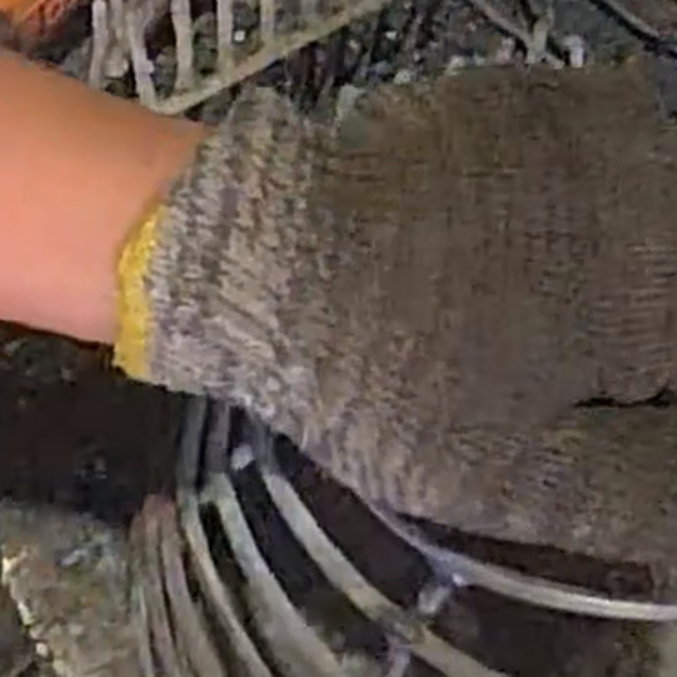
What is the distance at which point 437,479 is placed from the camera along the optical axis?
0.242 metres

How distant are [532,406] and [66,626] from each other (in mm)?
219

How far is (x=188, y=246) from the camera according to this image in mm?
243

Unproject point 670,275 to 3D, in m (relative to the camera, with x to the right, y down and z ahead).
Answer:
(0.066, -0.013, 0.237)

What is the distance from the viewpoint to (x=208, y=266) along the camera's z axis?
0.244 metres

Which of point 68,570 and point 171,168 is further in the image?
point 68,570

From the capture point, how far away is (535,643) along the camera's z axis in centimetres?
41.4

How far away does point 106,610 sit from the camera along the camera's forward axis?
1.307ft

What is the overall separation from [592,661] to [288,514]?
0.557 ft

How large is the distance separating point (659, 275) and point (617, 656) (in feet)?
0.688

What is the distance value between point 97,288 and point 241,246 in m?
0.030

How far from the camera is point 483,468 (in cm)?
23.7

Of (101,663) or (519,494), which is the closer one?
(519,494)

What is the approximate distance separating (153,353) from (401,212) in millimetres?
60

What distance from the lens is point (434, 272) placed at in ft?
0.777

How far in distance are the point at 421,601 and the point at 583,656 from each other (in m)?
0.156

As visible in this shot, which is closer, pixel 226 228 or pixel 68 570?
pixel 226 228

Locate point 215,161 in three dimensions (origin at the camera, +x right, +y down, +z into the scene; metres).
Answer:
(-0.025, -0.037, 0.248)

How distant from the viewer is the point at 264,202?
0.248m

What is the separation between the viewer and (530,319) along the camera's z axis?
233mm

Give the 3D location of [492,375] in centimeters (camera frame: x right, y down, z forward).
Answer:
(3.0, 0.7, 23.3)
